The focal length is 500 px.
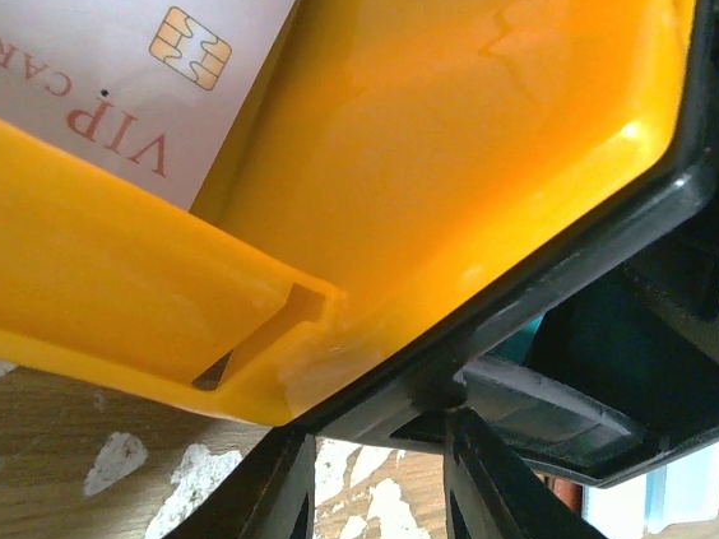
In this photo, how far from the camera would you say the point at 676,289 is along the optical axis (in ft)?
0.317

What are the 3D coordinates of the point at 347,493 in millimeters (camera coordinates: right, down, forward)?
(-3, 56, 125)

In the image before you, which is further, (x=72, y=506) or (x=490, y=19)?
(x=72, y=506)

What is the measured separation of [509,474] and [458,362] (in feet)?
0.053

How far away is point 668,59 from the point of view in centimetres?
5.1

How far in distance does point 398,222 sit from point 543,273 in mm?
19

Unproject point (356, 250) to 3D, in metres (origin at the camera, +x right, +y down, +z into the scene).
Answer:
(0.000, -0.003, 0.066)

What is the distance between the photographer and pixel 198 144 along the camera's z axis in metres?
0.082

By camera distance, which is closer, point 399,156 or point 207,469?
point 399,156

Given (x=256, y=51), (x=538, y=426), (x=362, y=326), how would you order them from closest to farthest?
1. (x=362, y=326)
2. (x=256, y=51)
3. (x=538, y=426)

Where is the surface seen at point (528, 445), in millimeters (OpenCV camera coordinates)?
(39, 41, 115)

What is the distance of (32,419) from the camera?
8.2 cm

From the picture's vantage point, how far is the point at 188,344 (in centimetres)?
6.3

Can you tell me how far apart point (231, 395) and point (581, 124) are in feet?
0.183

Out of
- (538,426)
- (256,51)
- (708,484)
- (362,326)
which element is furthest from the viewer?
(708,484)

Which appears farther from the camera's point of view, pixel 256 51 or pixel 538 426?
pixel 538 426

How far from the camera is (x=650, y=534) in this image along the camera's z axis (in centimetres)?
25.9

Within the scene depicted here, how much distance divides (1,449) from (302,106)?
0.074 meters

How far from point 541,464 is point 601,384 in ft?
0.118

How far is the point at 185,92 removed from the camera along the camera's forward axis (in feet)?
0.262

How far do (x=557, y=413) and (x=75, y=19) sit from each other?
110 millimetres

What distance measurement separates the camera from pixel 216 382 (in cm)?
7.0

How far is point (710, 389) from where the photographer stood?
0.129m
